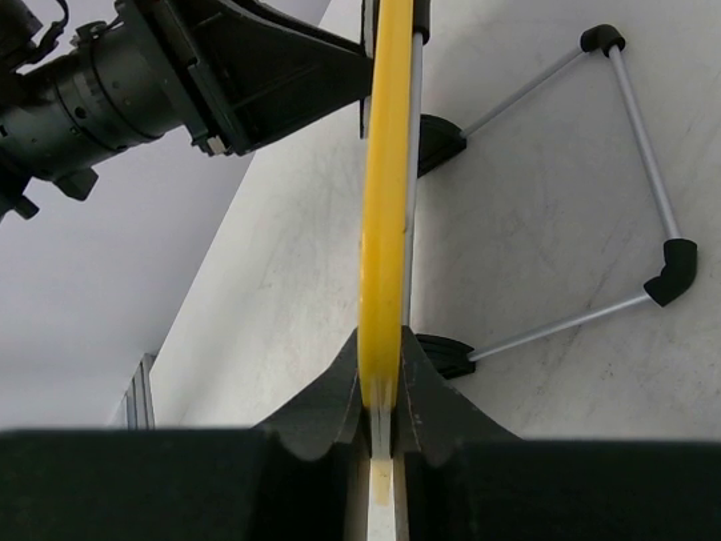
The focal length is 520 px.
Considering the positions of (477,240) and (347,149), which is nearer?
(477,240)

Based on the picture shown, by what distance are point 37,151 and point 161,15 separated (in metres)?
0.105

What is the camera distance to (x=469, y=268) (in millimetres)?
291

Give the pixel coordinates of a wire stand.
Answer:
[640,139]

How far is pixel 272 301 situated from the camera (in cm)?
49.6

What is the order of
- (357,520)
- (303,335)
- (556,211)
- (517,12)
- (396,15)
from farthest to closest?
(303,335)
(517,12)
(556,211)
(396,15)
(357,520)

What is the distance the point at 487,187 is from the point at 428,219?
0.049 meters

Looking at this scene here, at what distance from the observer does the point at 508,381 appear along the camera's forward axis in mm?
240

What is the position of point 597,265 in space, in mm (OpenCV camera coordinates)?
(105, -2, 224)

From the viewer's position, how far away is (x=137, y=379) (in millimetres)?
796

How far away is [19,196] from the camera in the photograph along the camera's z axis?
0.965 feet

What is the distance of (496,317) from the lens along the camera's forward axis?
0.260m

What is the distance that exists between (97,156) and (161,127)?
0.044m

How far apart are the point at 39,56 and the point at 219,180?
0.498m

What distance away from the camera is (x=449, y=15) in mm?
419

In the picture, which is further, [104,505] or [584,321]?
[584,321]

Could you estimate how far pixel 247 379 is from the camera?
1.569ft

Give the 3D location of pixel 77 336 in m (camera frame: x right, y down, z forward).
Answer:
(-0.409, 0.096, 0.767)
